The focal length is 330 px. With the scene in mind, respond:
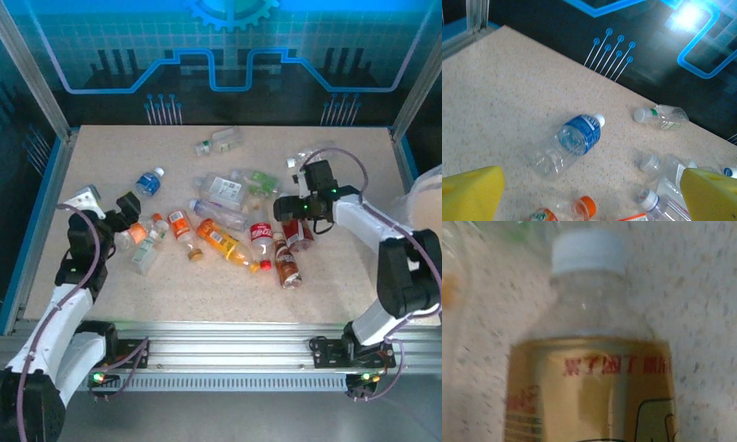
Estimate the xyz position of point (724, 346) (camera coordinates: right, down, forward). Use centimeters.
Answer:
(6.5, 0.8, 16.1)

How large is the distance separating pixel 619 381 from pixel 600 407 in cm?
1.0

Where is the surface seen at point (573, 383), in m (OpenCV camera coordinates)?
(-0.005, 0.016, 0.101)

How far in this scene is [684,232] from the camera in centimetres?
17.0

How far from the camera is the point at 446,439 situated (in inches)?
6.79

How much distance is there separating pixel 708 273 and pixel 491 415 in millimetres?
132

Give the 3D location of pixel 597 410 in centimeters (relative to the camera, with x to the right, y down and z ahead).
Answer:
(0.2, 2.4, 9.9)

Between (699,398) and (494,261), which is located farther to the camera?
(494,261)

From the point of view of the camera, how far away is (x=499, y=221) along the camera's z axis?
13.4cm

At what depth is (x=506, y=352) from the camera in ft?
0.572

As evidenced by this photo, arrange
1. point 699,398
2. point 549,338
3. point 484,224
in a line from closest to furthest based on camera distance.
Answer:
point 549,338 → point 484,224 → point 699,398

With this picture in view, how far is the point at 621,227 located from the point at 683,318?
5.6cm

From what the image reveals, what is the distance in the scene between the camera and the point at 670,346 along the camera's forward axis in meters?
0.164

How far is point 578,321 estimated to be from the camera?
11.6cm

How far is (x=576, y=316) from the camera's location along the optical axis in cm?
11.9

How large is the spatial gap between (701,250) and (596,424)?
110mm

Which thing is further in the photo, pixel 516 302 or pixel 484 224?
pixel 516 302

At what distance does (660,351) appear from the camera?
0.377 ft

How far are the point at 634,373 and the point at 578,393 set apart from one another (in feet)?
0.063

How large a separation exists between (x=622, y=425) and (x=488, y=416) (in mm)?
97

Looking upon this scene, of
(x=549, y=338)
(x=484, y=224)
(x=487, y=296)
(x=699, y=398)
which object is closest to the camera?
(x=549, y=338)

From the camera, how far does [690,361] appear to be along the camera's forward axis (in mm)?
162

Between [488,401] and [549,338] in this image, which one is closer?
[549,338]
